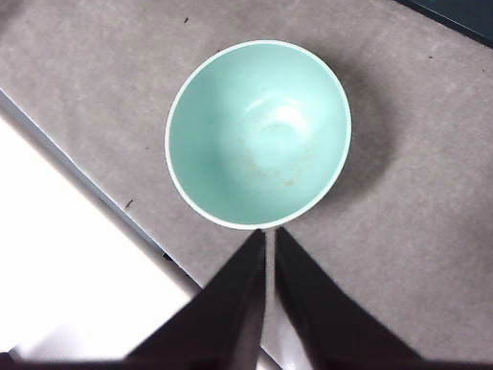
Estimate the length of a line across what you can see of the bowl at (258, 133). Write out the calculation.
Real size ≈ 11.8 cm
Edge pixels: (166, 135), (350, 135)
Size in the image = 350 − 166 = 184 px
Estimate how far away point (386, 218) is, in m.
0.285
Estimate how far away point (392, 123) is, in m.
0.298
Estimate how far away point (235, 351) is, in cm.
7.4
